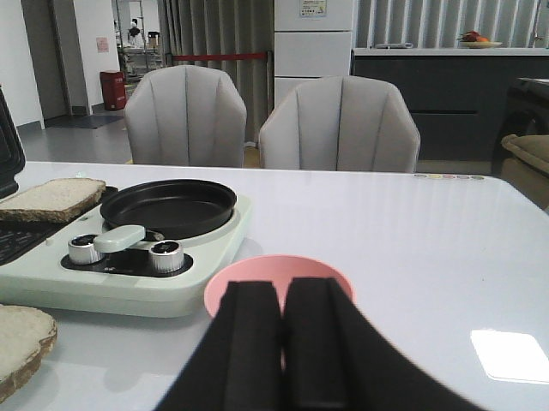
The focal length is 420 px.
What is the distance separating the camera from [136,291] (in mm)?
384

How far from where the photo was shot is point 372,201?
74.2 centimetres

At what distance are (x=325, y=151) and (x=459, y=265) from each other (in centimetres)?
85.6

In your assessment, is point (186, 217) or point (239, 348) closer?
point (239, 348)

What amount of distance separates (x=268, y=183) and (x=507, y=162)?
1135 millimetres

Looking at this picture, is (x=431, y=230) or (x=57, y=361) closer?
(x=57, y=361)

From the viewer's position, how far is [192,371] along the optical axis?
0.075 metres

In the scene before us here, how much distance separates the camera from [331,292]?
0.104m

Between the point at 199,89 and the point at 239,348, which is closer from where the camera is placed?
the point at 239,348

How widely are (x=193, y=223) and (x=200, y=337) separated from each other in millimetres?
123

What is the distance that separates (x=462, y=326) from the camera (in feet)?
1.384

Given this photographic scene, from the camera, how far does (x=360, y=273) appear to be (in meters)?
0.517

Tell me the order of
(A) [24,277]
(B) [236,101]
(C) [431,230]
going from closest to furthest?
(A) [24,277] < (C) [431,230] < (B) [236,101]

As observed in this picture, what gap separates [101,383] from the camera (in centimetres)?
35.5

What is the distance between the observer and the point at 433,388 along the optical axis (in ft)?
0.223

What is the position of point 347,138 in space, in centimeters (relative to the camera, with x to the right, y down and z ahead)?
(23.9, -18.1, 133.3)

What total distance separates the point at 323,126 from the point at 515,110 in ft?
3.725

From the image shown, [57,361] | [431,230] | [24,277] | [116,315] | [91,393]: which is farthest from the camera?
[431,230]

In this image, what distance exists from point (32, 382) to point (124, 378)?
7.6 cm

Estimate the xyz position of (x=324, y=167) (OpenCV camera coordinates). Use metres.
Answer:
(0.170, -0.091, 1.364)

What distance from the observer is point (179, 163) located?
1835 millimetres

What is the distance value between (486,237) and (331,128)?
79.6cm

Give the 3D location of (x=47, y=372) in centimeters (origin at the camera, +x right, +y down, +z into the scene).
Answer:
(-19.3, 15.2, 36.7)
